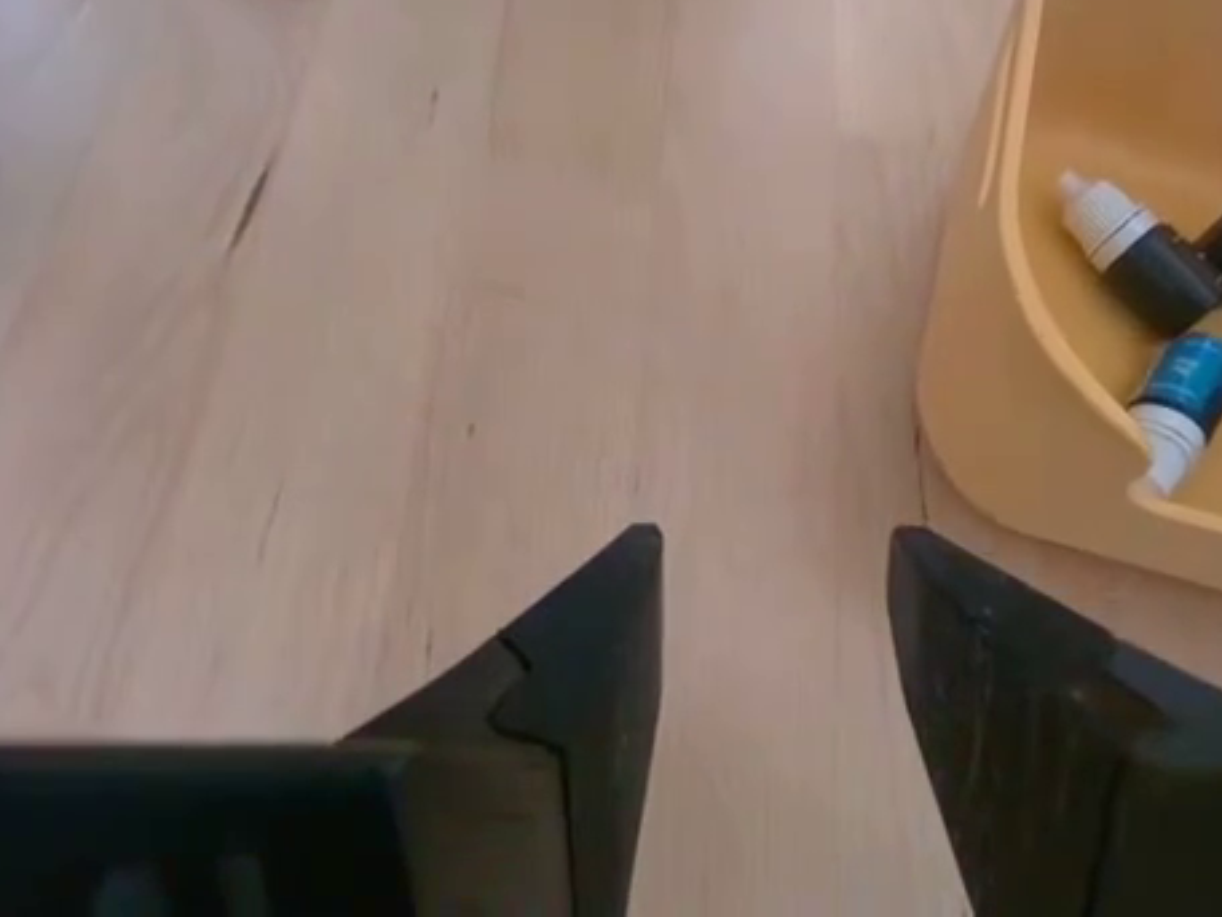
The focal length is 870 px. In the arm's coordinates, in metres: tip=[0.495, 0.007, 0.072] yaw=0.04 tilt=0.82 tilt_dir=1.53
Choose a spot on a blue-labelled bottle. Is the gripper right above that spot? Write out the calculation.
Blue-labelled bottle: pixel (1185, 387)
Where the gripper would land: (717, 685)
Error right in the image ~ 0.104 m
Error up in the image ~ 0.064 m
Image right, in the arm's axes = (cos(yaw), sin(yaw)) = (cos(0.04), sin(0.04)) = (0.999, 0.040)
Image up, in the arm's axes = (-sin(yaw), cos(yaw)) = (-0.040, 0.999)
Move = error right * image right + error up * image up = 0.104 * (0.999, 0.040) + 0.064 * (-0.040, 0.999) = (0.101, 0.068) m
Goal = tip + move = (0.495, 0.007) + (0.101, 0.068) = (0.596, 0.075) m
Distance to move = sqrt(0.101**2 + 0.068**2) = 0.122 m
Lined up (within 0.02 m)? 0.122 >= 0.02, so no
